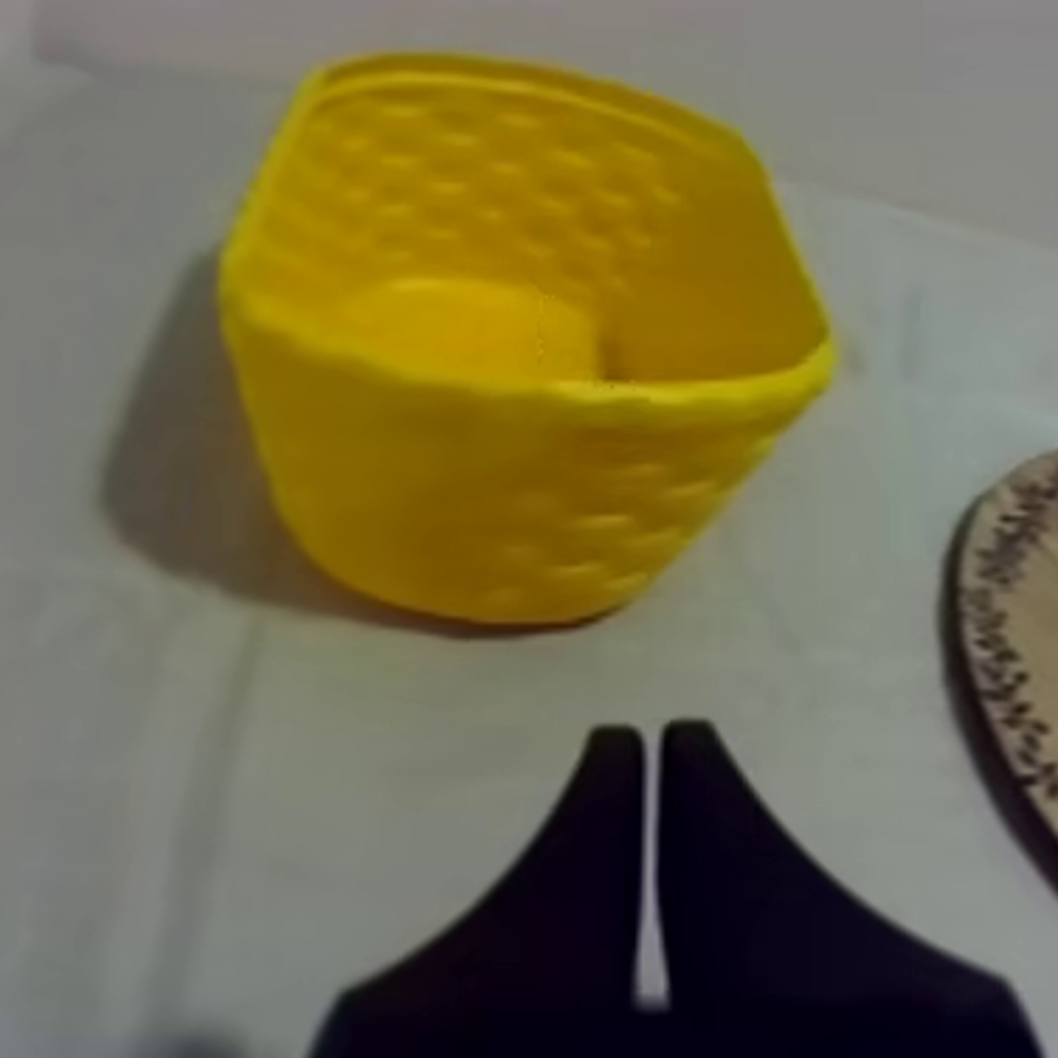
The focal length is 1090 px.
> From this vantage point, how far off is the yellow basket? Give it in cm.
48.4cm
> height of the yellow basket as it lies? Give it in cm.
11.3cm
